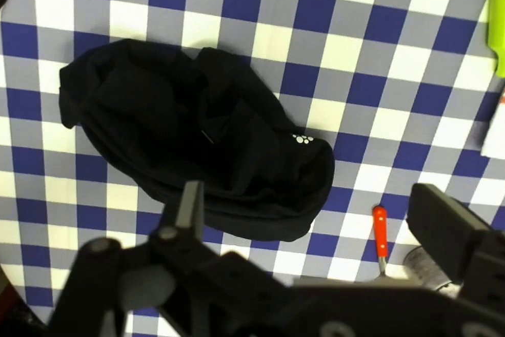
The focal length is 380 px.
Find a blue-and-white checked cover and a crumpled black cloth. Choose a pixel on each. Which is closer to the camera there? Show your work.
Blue-and-white checked cover: at (367, 95), depth ≈ 49.8 cm
Crumpled black cloth: at (193, 122), depth ≈ 43.9 cm
Compare the depths: 43.9 < 49.8
Closer: crumpled black cloth
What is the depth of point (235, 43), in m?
0.47
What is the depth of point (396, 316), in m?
0.09
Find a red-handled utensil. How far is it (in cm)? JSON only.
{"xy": [380, 232], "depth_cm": 56.5}
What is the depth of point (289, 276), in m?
0.61
